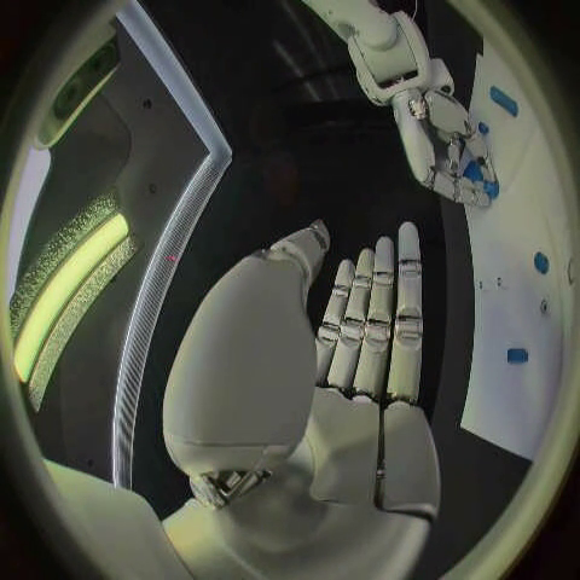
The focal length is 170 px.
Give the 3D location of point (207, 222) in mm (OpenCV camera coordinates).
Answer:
(-704, -460, 1226)

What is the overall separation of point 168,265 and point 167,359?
0.638 meters

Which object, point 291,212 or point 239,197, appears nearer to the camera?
point 291,212

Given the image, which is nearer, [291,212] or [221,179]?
[291,212]

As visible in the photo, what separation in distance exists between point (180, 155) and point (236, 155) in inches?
23.25

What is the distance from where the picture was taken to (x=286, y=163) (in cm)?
105.4

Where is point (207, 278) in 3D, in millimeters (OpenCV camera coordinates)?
(-558, -69, 1006)

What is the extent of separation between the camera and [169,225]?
1.131m

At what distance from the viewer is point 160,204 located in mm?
1024

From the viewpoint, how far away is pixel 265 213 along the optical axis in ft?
3.187

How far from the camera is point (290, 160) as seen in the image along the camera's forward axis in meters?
1.051

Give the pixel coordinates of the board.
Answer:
[520,301]

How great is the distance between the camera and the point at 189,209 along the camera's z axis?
4.062ft

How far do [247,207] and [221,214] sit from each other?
0.263 meters

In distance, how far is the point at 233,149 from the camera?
4.734 feet

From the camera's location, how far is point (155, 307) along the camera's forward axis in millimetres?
1127

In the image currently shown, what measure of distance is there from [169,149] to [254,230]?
1025 mm
